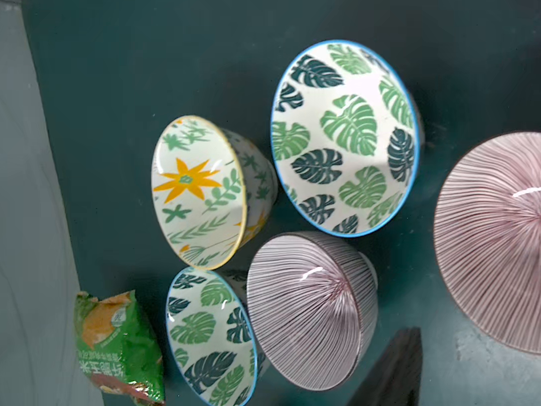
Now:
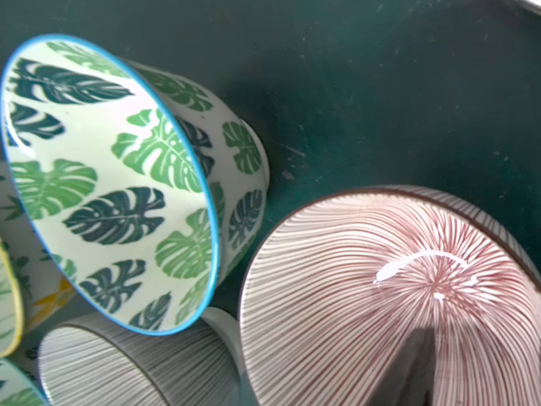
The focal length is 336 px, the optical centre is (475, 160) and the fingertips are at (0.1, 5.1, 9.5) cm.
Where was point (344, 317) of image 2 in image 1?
[481, 239]
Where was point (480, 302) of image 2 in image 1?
out of view
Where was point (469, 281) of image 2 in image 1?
out of view
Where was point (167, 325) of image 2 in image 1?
[362, 229]
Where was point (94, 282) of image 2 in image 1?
[307, 205]
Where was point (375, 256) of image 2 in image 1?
[501, 197]
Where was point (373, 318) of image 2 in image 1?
[500, 242]
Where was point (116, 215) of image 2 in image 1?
[317, 165]
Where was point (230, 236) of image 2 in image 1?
[397, 176]
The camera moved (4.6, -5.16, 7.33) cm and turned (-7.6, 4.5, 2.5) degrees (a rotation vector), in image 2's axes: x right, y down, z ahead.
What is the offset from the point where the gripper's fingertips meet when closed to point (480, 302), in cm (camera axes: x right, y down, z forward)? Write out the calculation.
Same point in image 1: out of view, so can't triangulate
Depth by eye ≈ 13.6 cm
Right of the camera ≈ 0.2 cm
Down from the camera ≈ 5.4 cm
From the fingertips = (right, down, depth) - fingertips = (0.2, 5.4, 13.6) - (0.1, 5.1, 9.5) = (0.1, 0.3, 4.1) cm
Would closing now pinch that exact spot? no
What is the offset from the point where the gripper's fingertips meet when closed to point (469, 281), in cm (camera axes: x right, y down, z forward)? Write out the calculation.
Same point in image 1: out of view, so can't triangulate
Depth by eye ≈ 13.6 cm
Right of the camera ≈ -0.2 cm
Down from the camera ≈ 4.6 cm
From the fingertips = (right, down, depth) - fingertips = (-0.2, 4.6, 13.6) - (0.1, 5.1, 9.5) = (-0.3, -0.5, 4.1) cm
Would closing now pinch that exact spot? no
